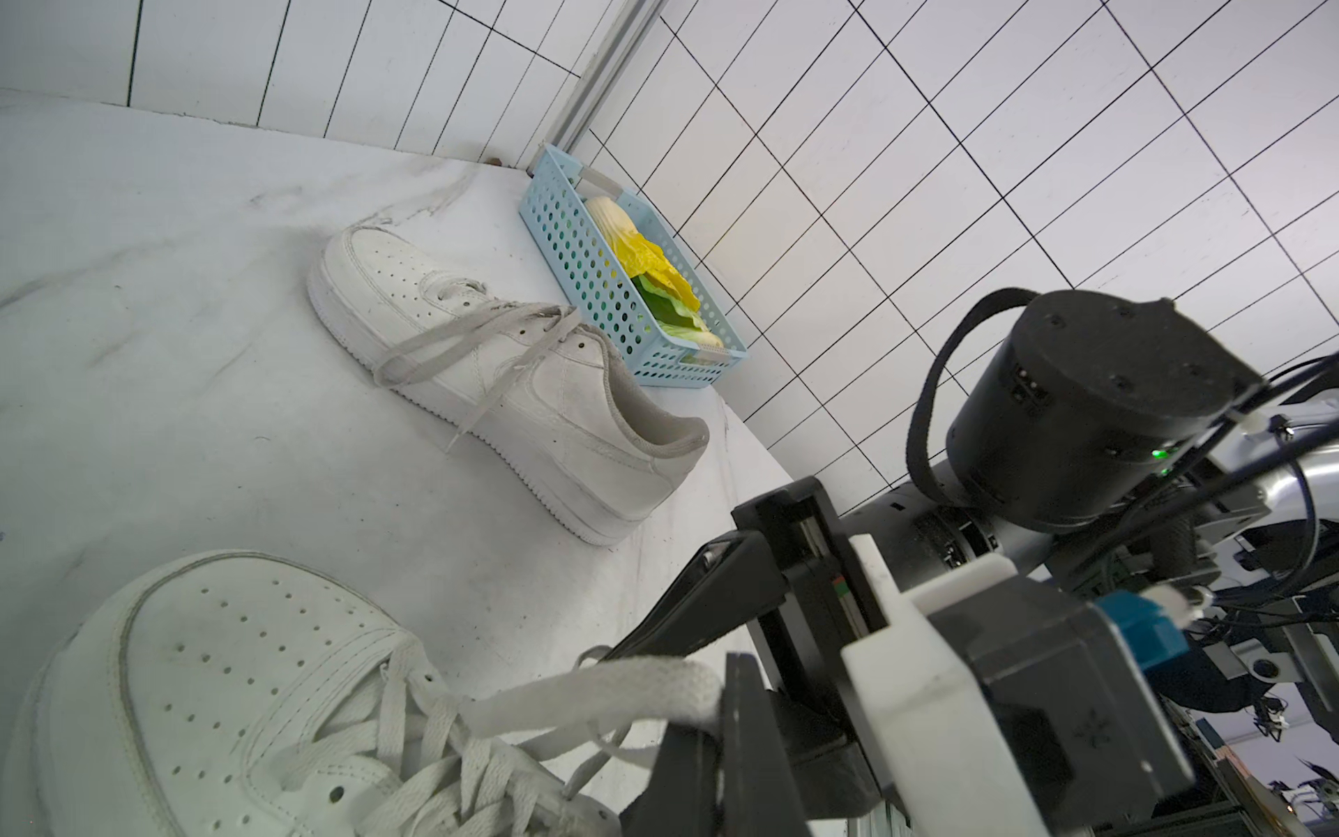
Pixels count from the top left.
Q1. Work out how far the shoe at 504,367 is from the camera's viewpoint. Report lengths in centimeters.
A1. 29.8 cm

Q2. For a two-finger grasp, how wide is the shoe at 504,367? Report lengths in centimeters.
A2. 9.9 cm

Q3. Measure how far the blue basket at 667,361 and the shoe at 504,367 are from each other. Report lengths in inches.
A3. 9.1 in

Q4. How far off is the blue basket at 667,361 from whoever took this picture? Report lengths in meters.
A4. 0.510 m

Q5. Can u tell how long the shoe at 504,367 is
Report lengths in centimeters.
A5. 26.3 cm

